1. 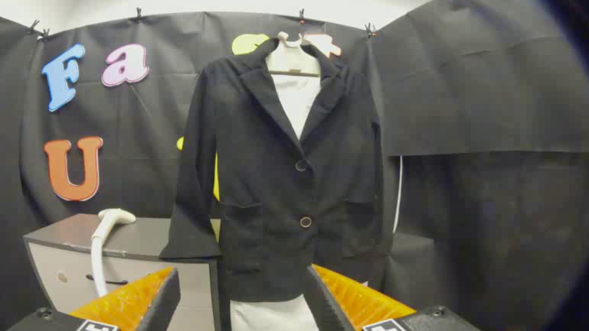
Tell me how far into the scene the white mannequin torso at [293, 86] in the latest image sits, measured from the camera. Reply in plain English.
About 56.0 centimetres.
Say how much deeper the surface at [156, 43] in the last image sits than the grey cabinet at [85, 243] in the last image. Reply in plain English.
42.9 centimetres, approximately.
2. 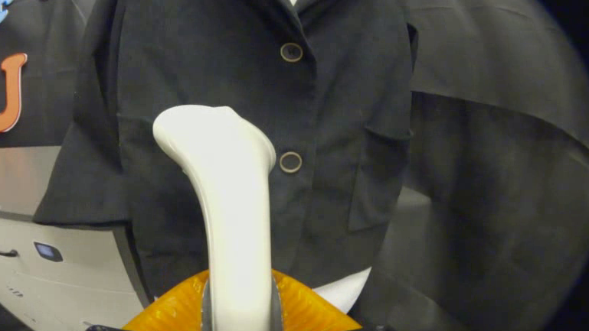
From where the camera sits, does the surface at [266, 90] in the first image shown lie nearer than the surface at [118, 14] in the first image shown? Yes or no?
Yes
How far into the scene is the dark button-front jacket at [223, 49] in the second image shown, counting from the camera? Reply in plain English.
20.3 centimetres from the camera.
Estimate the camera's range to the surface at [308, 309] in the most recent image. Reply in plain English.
It's roughly 9.2 centimetres from the lens.
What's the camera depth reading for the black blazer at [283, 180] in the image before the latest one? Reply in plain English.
Maybe 50.1 centimetres.
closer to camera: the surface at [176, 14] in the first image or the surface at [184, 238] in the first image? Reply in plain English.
The surface at [184, 238] in the first image, it seems.
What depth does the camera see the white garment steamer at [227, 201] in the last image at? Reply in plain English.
Estimated at 11.7 centimetres.
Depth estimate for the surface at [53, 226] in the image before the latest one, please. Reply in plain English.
Depth: 42.0 centimetres.
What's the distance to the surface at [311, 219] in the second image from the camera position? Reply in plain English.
That's 28.7 centimetres.
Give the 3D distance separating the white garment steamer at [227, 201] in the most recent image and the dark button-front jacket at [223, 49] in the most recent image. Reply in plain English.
It's about 17.5 centimetres.
